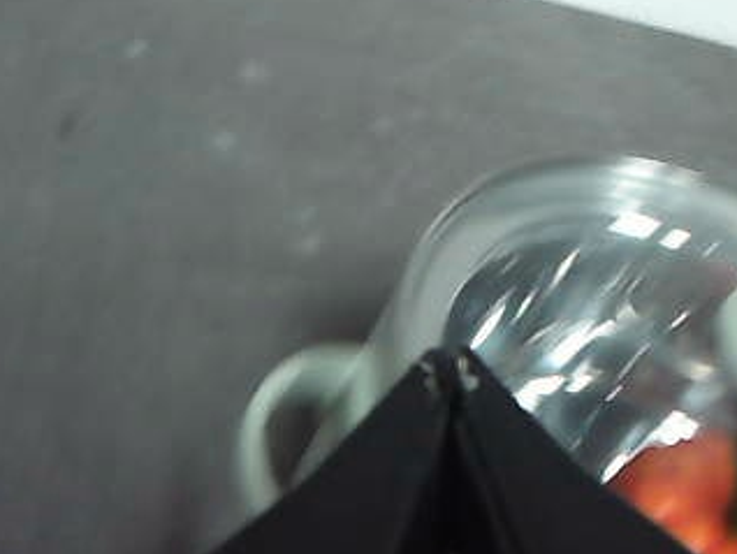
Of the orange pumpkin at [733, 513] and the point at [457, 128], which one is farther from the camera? the point at [457, 128]
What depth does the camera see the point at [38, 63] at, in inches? 21.9 in
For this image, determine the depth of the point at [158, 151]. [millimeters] 533 mm
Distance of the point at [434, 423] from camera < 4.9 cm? nope
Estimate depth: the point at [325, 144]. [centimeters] 58.2 cm
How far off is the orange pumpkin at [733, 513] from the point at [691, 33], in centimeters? 64.6 cm
